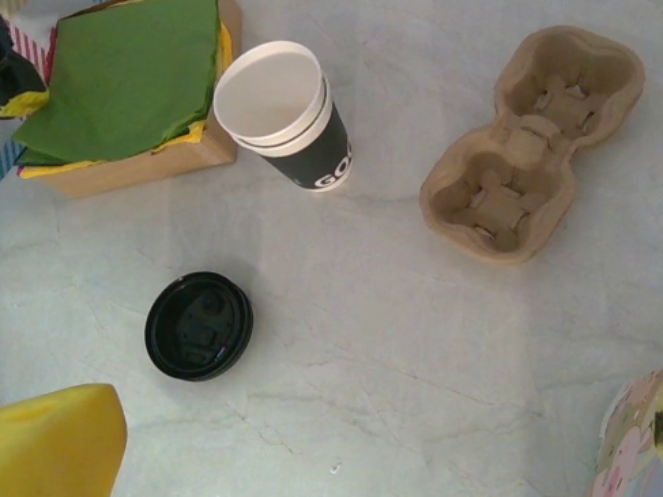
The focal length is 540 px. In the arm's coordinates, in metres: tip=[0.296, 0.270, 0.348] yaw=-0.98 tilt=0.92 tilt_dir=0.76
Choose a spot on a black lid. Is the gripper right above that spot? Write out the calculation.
Black lid: at (199, 323)
Going straight down, the gripper lands at: (484, 448)
Offset right in the image ≈ -0.235 m
Offset up in the image ≈ 0.101 m
Image right, in the arm's axes = (cos(yaw), sin(yaw)) = (cos(-0.98), sin(-0.98)) = (0.557, -0.830)
Image up, in the arm's axes = (-sin(yaw), cos(yaw)) = (0.830, 0.557)
Move = offset right × image right + offset up × image up = -0.235 × (0.557, -0.830) + 0.101 × (0.830, 0.557) = (-0.047, 0.251) m
Target = tip + move = (0.296, 0.270) + (-0.047, 0.251) = (0.249, 0.521) m
Distance to move = √((-0.047)² + 0.251²) = 0.255 m
Lined up (within 0.02 m)? 0.255 ≥ 0.02, so no
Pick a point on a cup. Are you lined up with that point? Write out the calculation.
Cup: at (274, 105)
Going straight down, the gripper lands at: (484, 448)
Offset right in the image ≈ -0.140 m
Offset up in the image ≈ 0.253 m
Image right, in the arm's axes = (cos(yaw), sin(yaw)) = (cos(-0.98), sin(-0.98)) = (0.557, -0.830)
Image up, in the arm's axes = (-sin(yaw), cos(yaw)) = (0.830, 0.557)
Move = offset right × image right + offset up × image up = -0.140 × (0.557, -0.830) + 0.253 × (0.830, 0.557) = (0.132, 0.257) m
Target = tip + move = (0.296, 0.270) + (0.132, 0.257) = (0.428, 0.527) m
Distance to move = √(0.132² + 0.257²) = 0.289 m
Lined up (within 0.02 m)? 0.289 ≥ 0.02, so no
